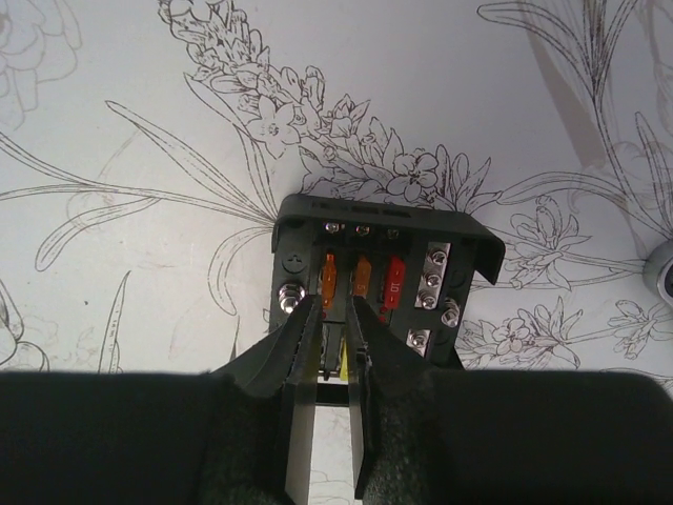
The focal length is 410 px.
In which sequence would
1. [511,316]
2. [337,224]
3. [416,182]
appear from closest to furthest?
[337,224] < [416,182] < [511,316]

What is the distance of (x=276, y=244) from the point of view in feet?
0.52

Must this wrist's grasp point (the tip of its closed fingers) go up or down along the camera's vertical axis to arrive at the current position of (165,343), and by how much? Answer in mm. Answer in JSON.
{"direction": "down", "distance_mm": 25}

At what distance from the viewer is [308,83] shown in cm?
16.1

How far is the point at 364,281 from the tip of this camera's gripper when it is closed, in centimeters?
2.1

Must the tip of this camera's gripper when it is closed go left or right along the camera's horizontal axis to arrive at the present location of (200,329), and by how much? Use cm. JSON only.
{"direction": "left", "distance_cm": 6.2}

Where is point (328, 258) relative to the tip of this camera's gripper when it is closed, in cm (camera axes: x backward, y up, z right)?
(-1.1, 1.7, 0.1)

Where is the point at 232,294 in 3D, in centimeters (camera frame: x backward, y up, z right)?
(-19.3, -1.8, -5.0)

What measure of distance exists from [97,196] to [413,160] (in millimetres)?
134

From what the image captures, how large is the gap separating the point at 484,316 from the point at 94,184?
18.8 cm

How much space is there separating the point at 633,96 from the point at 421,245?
111mm

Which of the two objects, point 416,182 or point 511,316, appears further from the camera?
point 511,316

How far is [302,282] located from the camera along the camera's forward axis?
0.543 ft

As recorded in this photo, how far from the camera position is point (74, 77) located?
0.507 feet

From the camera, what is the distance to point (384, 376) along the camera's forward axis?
7.7 cm

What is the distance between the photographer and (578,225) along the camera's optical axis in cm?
19.1

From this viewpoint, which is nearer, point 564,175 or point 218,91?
point 218,91

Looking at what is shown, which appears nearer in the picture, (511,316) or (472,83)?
(472,83)

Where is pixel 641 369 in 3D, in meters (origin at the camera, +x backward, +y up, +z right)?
(-0.227, -0.064, 0.168)

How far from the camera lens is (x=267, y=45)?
0.15 metres

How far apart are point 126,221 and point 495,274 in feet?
0.51

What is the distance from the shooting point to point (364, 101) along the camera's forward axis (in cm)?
16.4

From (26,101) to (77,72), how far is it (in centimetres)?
2.4

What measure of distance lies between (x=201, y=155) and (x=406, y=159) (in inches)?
3.34

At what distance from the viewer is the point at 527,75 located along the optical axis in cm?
16.4

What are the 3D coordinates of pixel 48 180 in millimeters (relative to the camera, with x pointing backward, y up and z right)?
(-168, 31, -120)

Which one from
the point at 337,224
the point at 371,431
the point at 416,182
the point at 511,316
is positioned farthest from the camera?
the point at 511,316
